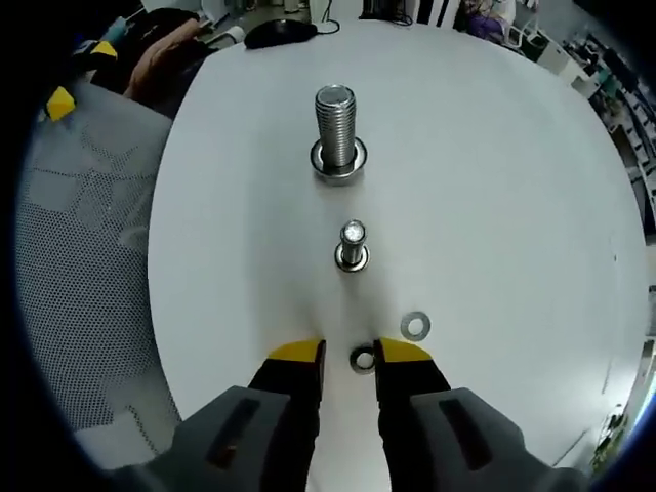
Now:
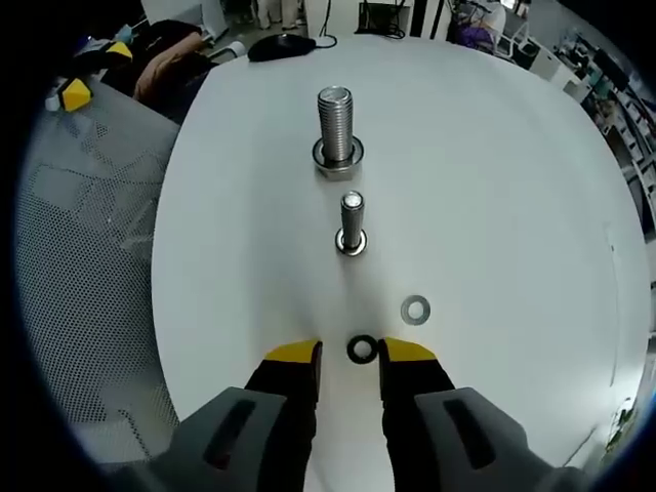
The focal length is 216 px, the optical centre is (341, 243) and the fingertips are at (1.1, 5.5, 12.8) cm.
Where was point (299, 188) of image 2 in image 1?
[297, 192]
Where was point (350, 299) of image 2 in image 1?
[350, 314]
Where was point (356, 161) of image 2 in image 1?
[358, 166]
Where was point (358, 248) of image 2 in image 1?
[359, 264]
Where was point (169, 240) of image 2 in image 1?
[165, 242]
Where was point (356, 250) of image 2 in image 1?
[356, 266]
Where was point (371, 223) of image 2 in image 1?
[373, 233]
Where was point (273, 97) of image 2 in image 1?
[270, 89]
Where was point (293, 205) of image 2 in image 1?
[290, 212]
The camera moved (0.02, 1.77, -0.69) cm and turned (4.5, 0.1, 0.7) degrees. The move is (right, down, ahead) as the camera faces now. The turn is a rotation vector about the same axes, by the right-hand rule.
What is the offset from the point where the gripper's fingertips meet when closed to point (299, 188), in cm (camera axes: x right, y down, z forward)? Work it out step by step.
In image 1: (297, 192)
Lens distortion: small
Corrected for the turn = (297, 192) rotated by (-4.5, -0.1, -0.7) degrees = (297, 210)
Parallax in y = 210 − 188 = 22 px
Pixels from centre = 210 − 243 = -33 px
Depth = (focal length × move down − pixels from centre × move ahead) ÷ parallax = (216 × 1.77 − (-33) × (-0.69)) ÷ 22 = (382.32 − 22.77) ÷ 22 = 359.55 ÷ 22 = 16.3 cm
Right of the camera ≈ -3.2 cm
Down from the camera ≈ -4.3 cm
From the fingertips = (right, down, depth) − fingertips = (-3.2, -4.3, 16.3) − (1.1, 5.5, 12.8) = (-4.3, -9.8, 3.5) cm
Between the fingers? no
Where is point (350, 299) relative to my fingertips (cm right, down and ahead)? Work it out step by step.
In image 1: (350, 314)
Lens distortion: small
Corrected for the turn = (350, 314) rotated by (-4.5, -0.1, -0.7) degrees = (351, 333)
Parallax in y = 333 − 299 = 34 px
Pixels from centre = 333 − 243 = 90 px
Depth = (focal length × move down − pixels from centre × move ahead) ÷ parallax = (216 × 1.77 − 90 × (-0.69)) ÷ 34 = (382.32 − (-62.1)) ÷ 34 = 444.42 ÷ 34 = 13.1 cm
Right of the camera = (x − centre x) × depth ÷ focal length = (350 − 341) × 13.1 ÷ 216 = 0.5 cm
Down from the camera = (y − centre y) × depth ÷ focal length = (299 − 243) × 13.1 ÷ 216 = 3.4 cm
From the fingertips = (right, down, depth) − fingertips = (0.5, 3.4, 13.1) − (1.1, 5.5, 12.8) = (-0.6, -2.1, 0.3) cm
Between the fingers? no
